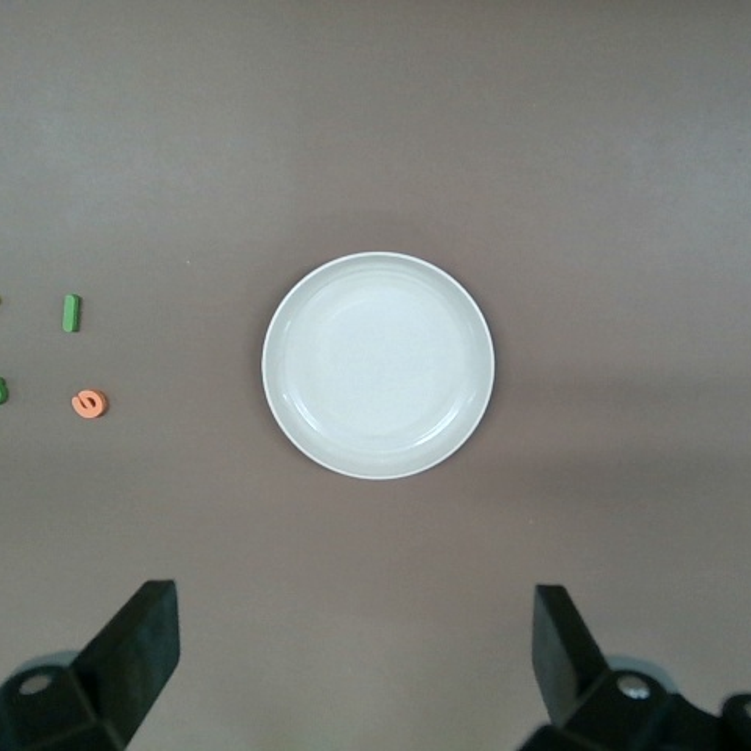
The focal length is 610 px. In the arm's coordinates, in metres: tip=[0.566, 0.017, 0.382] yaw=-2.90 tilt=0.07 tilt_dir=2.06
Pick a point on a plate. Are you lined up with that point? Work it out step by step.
Plate: at (377, 352)
Going straight down, the gripper lands at: (377, 367)
Error right in the image ≈ 0.001 m
Error up in the image ≈ 0.013 m
Image right, in the arm's axes = (cos(yaw), sin(yaw)) = (cos(-2.90), sin(-2.90)) = (-0.971, -0.239)
Image up, in the arm's axes = (-sin(yaw), cos(yaw)) = (0.239, -0.971)
Move = error right × image right + error up × image up = 0.001 × (-0.971, -0.239) + 0.013 × (0.239, -0.971) = (0.002, -0.013) m
Target = tip + move = (0.566, 0.017) + (0.002, -0.013) = (0.568, 0.004) m
Distance to move = √(0.002² + (-0.013)²) = 0.013 m
Lined up (within 0.02 m)? 0.013 < 0.02, so yes
